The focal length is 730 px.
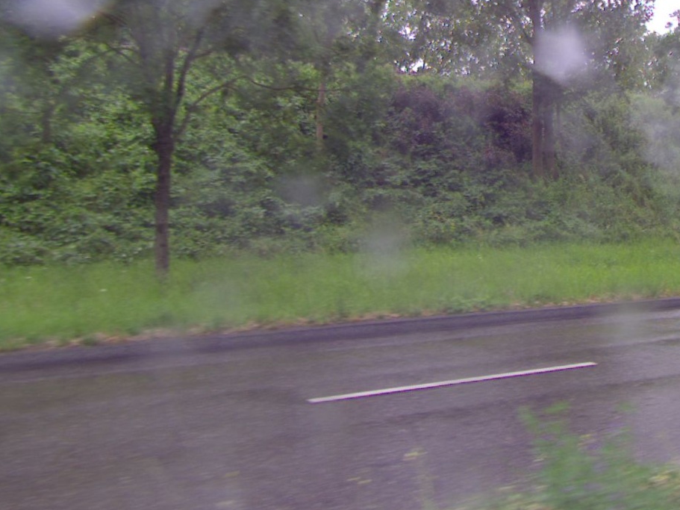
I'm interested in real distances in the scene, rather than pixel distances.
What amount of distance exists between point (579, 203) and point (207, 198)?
34.2 feet

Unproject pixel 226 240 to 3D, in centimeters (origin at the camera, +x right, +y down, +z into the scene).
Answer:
(-236, -32, 1651)

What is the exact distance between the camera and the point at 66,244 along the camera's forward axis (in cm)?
1493

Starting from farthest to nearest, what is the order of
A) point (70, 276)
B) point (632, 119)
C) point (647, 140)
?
point (632, 119), point (647, 140), point (70, 276)

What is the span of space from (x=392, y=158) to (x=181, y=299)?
11767mm

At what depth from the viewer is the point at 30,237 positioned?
15182mm

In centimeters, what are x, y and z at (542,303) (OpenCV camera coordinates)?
(304, 72, 1085)

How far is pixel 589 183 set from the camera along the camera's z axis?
22.7m

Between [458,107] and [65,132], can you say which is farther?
[458,107]

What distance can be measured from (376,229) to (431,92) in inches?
348

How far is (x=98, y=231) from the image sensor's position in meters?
15.6

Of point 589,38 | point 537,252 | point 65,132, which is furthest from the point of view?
point 589,38

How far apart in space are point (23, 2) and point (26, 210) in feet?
20.2

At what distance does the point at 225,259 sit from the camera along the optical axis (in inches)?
565

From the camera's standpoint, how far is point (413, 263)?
13497 mm

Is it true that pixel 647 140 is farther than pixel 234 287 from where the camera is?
Yes

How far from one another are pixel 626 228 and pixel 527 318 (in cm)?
1057

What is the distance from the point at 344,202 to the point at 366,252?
3286mm

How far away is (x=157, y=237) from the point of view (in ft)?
42.9

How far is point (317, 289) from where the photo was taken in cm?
1078

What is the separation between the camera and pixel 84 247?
49.1 ft

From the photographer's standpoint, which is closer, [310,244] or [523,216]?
[310,244]

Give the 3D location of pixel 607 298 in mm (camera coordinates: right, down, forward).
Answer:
(4222, 684, 11196)
